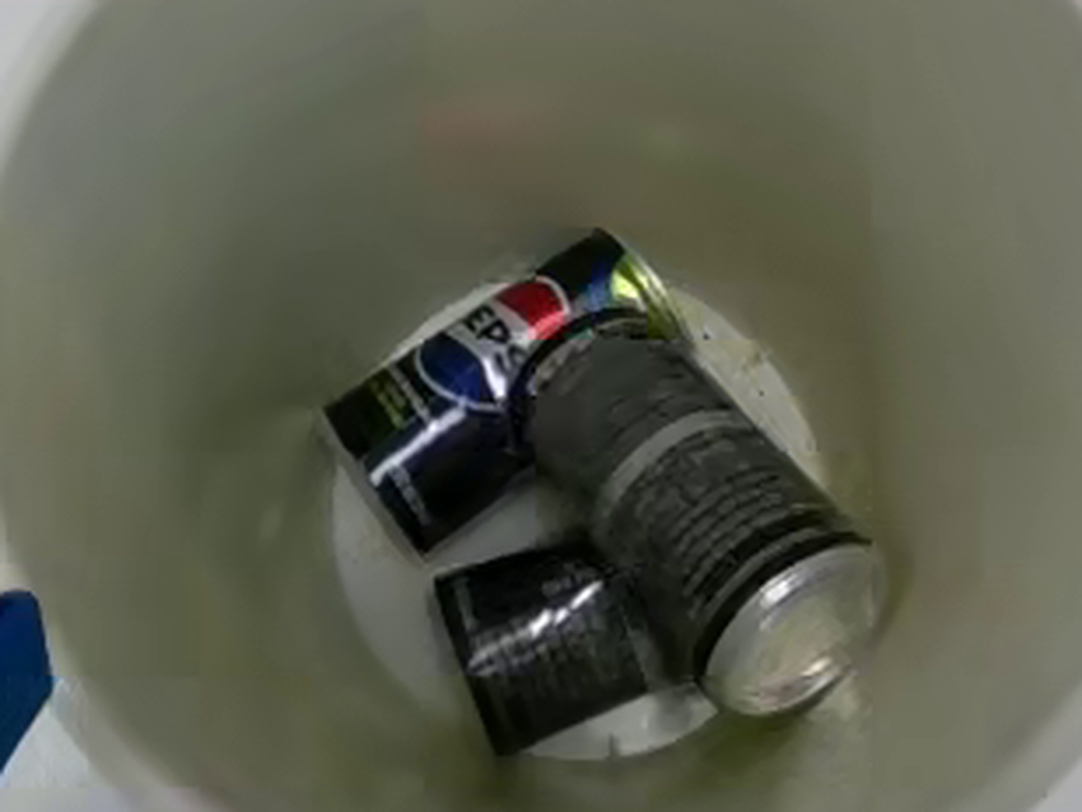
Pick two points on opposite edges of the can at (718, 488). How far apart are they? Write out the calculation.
Actual size ≈ 4.9 cm
Opposite edges: (628, 575), (770, 439)
Apparent size = √((770 - 628)² + (575 - 439)²) = 197 px
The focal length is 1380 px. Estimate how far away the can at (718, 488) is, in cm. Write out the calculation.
Distance = focal length · actual size / apparent size = 1380 · 4.9 / 197 = 34.3 cm
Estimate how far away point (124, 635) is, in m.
0.235
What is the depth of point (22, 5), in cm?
49.5
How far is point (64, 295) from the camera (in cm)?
25.4
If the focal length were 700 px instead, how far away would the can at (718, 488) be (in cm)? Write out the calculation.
Distance = focal length · actual size / apparent size = 700 · 4.9 / 197 = 17.4 cm
